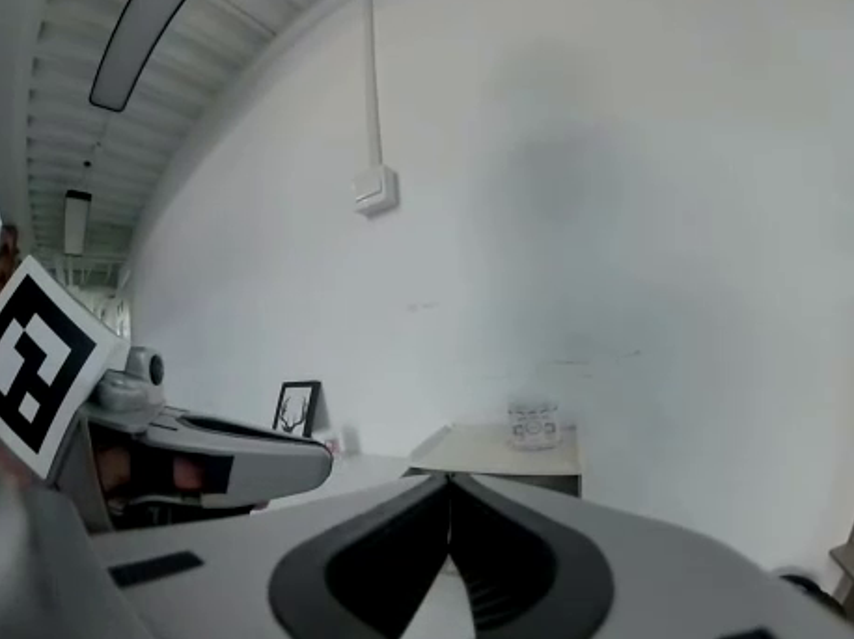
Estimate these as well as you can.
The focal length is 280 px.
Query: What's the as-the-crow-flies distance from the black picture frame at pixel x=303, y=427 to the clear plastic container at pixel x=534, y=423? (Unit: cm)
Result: 53.6
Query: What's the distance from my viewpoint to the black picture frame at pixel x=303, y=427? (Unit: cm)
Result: 61.3
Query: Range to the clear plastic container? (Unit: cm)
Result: 36.6
